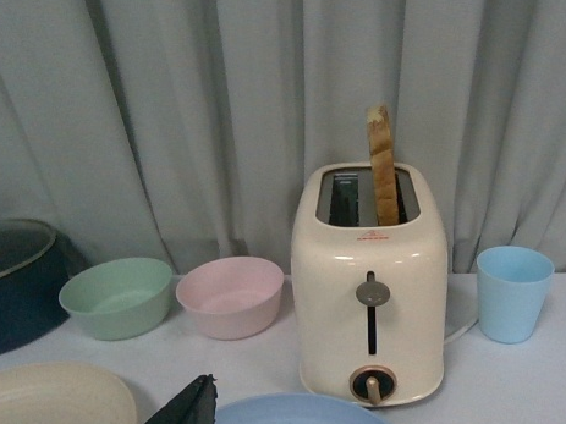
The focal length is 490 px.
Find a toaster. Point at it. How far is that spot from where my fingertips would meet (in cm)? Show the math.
Where the fingertips would meet: at (393, 377), depth ≈ 10.0 cm
Toaster: at (369, 281), depth ≈ 35.9 cm
Forward = object depth − fingertip depth = 35.9 − 10.0 = 25.9 cm
Right of the fingertips ≈ 0.3 cm
Down from the fingertips ≈ -1.3 cm
Total distance = √(forward² + right² + down²) = √(25.9² + 0.3² + (-1.3)²) = 25.9 cm
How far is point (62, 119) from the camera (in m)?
0.51
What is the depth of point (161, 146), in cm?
54.3
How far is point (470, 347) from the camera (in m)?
0.51
